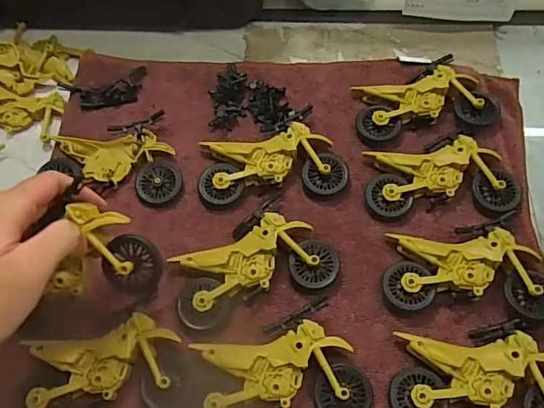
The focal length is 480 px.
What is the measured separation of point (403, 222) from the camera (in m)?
0.38

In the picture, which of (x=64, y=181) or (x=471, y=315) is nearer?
(x=64, y=181)

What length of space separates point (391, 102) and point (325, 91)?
59 mm

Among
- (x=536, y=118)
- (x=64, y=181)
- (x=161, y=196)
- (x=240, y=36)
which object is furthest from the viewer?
(x=240, y=36)

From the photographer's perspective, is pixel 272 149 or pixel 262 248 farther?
pixel 272 149

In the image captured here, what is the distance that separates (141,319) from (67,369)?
0.185ft

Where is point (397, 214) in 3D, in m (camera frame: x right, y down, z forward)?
(0.098, 0.008, 0.374)

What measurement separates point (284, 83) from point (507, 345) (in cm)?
27.3

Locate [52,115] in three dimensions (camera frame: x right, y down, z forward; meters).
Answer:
(-0.195, -0.079, 0.426)

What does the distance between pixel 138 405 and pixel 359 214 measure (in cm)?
21.1

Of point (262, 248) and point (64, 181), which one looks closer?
point (64, 181)

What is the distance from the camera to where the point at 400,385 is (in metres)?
0.32

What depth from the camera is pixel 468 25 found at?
469mm

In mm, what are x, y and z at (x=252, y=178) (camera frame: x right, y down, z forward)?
(-15, -20, 383)

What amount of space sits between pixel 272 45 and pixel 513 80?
0.732ft

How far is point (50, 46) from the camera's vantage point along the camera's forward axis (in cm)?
45.3

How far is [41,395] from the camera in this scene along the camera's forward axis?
1.016ft

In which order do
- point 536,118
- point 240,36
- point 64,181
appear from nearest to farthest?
point 64,181
point 536,118
point 240,36

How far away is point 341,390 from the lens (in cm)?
30.6

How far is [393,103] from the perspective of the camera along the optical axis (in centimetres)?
41.4

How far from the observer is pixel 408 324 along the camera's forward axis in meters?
0.34

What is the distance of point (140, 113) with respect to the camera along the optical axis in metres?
0.42

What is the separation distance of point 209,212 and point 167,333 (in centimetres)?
10.1
